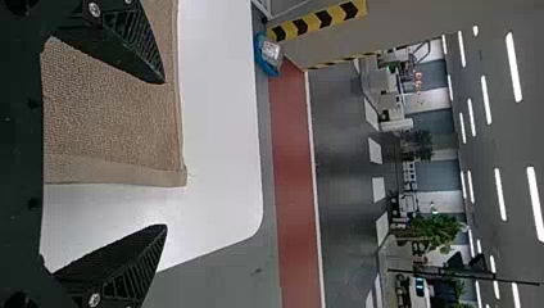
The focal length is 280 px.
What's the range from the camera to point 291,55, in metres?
The camera is 2.548 metres from point 291,55.
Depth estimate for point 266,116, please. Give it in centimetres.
Close to 215.5 centimetres.
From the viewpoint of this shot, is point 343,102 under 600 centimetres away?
yes
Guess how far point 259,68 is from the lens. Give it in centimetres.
It's roughly 214.0 centimetres from the lens.
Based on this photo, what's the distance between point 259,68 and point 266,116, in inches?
Roughly 14.5 inches in a straight line.
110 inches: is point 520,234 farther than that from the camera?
yes
